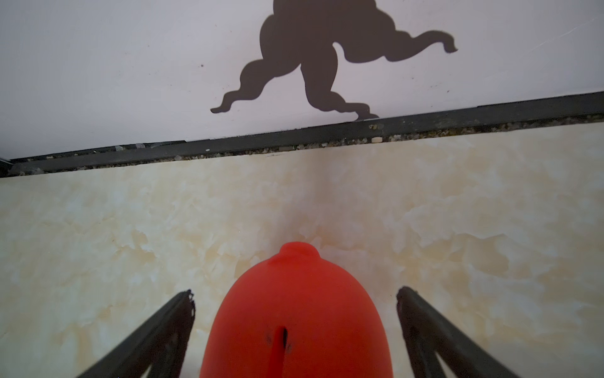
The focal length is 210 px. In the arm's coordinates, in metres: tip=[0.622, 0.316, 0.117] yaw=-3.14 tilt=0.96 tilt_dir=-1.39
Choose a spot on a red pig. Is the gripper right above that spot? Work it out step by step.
Red pig: pixel (295, 303)
Where the gripper would land: (295, 302)
Error right in the picture ≈ 0.000 m
Error up in the picture ≈ -0.001 m
Picture right, in the arm's axes = (cos(yaw), sin(yaw)) = (cos(-3.14), sin(-3.14)) = (-1.000, -0.002)
Picture up, in the arm's axes = (-sin(yaw), cos(yaw)) = (0.002, -1.000)
Move = error right × picture right + error up × picture up = 0.000 × (-1.000, -0.002) + (-0.001) × (0.002, -1.000) = (0.000, 0.001) m
Goal = tip + move = (0.622, 0.316) + (0.000, 0.001) = (0.622, 0.317) m
Length of the move = √(0.000² + 0.001²) = 0.001 m
Lined up (within 0.02 m)? 0.001 < 0.02, so yes
